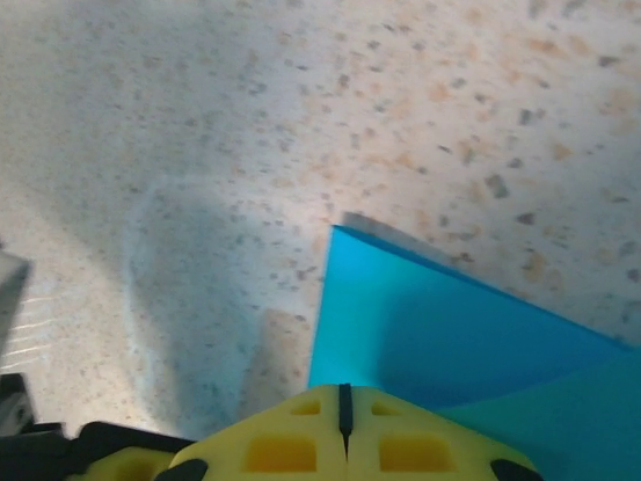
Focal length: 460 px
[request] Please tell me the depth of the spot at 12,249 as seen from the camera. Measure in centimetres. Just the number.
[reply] 38.4
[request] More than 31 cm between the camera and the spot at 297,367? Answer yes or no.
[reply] no
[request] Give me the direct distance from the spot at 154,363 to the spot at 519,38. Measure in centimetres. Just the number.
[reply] 18.3
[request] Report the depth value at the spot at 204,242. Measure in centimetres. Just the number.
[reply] 15.6
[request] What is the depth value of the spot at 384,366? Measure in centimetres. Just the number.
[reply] 10.1
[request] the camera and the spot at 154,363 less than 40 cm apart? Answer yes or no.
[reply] yes
